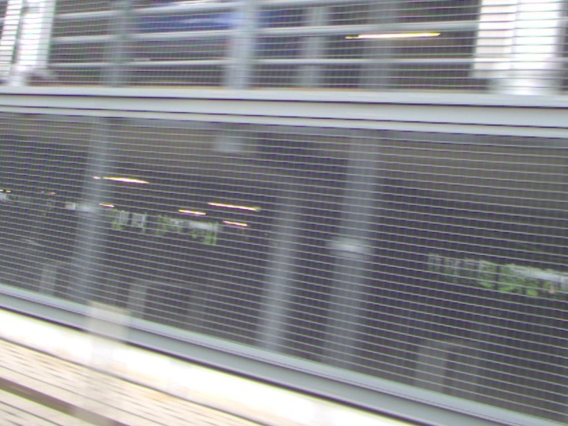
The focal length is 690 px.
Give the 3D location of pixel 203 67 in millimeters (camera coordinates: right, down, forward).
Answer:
(-685, -1179, 5779)

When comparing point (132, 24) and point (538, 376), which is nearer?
point (132, 24)

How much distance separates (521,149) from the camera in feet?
13.8

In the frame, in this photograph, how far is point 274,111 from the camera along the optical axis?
5006 mm

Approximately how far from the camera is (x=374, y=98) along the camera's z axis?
15.1 feet

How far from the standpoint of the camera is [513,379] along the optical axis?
1012cm

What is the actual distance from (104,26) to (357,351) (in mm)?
6496

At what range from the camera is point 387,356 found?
1064 cm

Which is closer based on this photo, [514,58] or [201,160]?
[514,58]

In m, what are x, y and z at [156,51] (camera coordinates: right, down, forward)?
(-1.05, -1.27, 5.62)

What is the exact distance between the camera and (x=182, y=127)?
223 inches

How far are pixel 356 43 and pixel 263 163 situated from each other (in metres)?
1.05

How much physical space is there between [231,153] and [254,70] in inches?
27.1

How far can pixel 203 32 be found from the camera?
18.8ft

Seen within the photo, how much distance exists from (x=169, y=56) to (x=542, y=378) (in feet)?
26.0

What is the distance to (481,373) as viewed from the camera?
33.8 ft

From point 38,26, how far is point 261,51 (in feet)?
7.42

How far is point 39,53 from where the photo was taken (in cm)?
672

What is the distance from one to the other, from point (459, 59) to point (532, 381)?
23.0 feet

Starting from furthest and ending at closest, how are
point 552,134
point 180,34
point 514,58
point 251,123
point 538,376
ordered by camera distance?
point 538,376 → point 180,34 → point 251,123 → point 514,58 → point 552,134

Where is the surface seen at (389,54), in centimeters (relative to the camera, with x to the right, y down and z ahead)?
(73, -106, 477)

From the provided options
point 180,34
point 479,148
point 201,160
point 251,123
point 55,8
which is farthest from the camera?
point 201,160

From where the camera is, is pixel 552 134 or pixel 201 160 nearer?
pixel 552 134
